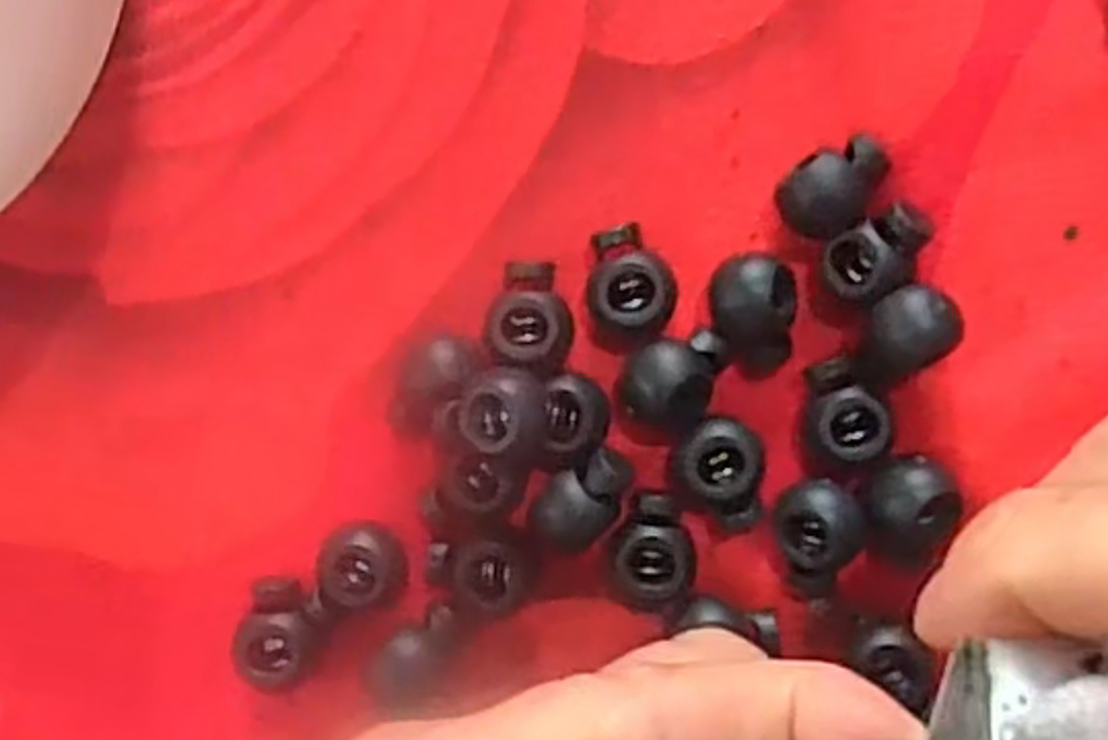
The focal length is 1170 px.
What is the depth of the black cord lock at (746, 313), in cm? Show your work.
Opposite edges: (752, 252), (752, 374)
Physical size ≈ 2.1 cm
Size in the image = 374 - 252 = 122 px
Distance = focal length * physical size / size in the image = 1170 * 2.1 / 122 = 20.1 cm
